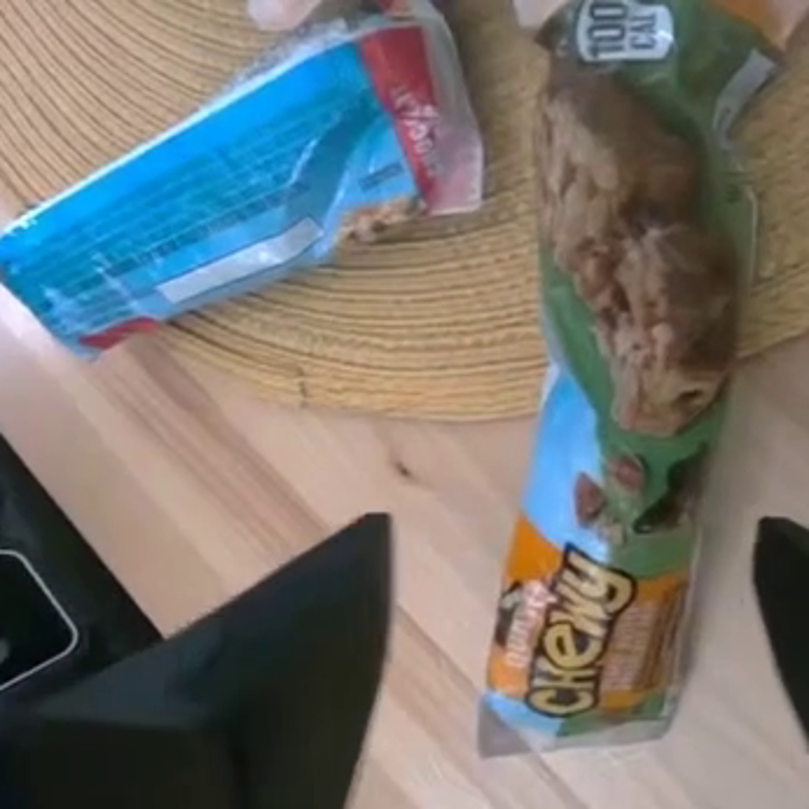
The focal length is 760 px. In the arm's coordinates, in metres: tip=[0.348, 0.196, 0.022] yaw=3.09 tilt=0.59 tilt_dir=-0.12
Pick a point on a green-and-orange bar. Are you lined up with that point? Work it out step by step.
Green-and-orange bar: pixel (625, 445)
Spot straight below the gripper: (601, 539)
Gap right in the image ≈ 0.002 m
Gap up in the image ≈ 0.015 m
Image right, in the arm's axes = (cos(yaw), sin(yaw)) = (cos(3.09), sin(3.09)) = (-0.999, 0.052)
Image up, in the arm's axes = (-sin(yaw), cos(yaw)) = (-0.052, -0.999)
Move = gap right × image right + gap up × image up = 0.002 × (-0.999, 0.052) + 0.015 × (-0.052, -0.999) = (-0.003, -0.015) m
New position = tip + move = (0.348, 0.196) + (-0.003, -0.015) = (0.345, 0.181) m
Length of the move = √((-0.003)² + (-0.015)²) = 0.015 m
Lined up (within 0.02 m)? 0.015 < 0.02, so yes
